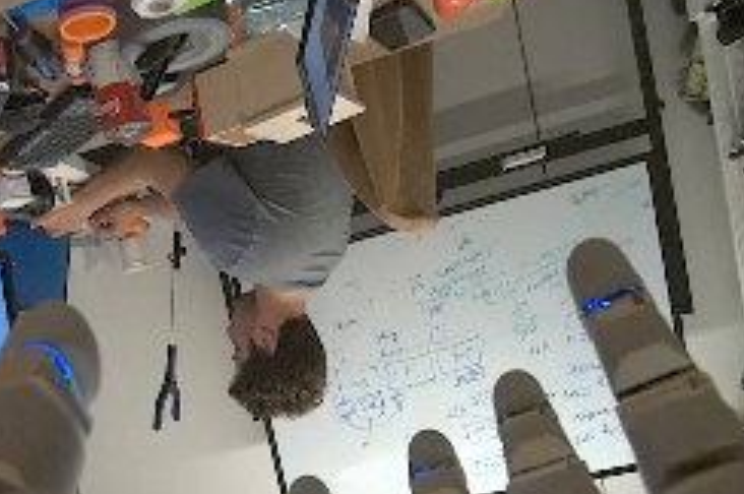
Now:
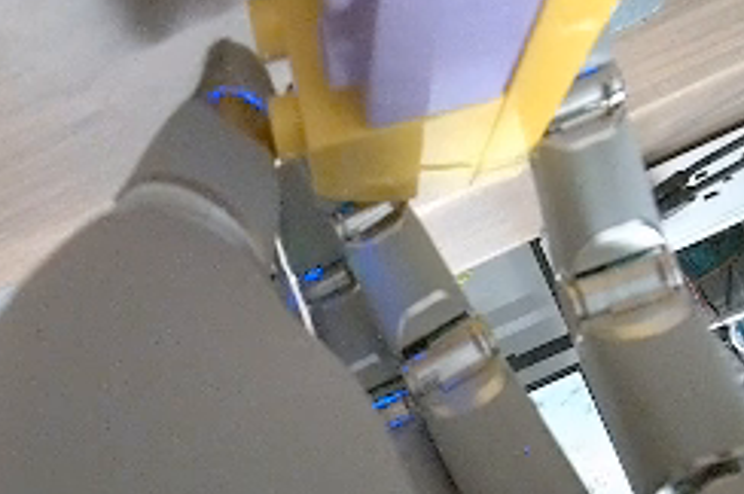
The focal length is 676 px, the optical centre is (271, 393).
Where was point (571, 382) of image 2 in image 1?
[637, 173]
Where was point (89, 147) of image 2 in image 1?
out of view
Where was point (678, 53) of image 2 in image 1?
out of view
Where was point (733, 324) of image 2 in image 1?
out of view
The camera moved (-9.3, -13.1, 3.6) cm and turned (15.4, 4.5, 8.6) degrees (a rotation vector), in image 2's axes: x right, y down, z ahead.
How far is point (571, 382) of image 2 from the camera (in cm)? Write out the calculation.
In image 1: (637, 173)
Lens distortion: small, but non-square pixels can throw off triangulation
Depth by eye: about 197.2 cm
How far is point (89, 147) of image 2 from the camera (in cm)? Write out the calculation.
In image 1: out of view, so can't triangulate
Depth by eye: about 16.0 cm
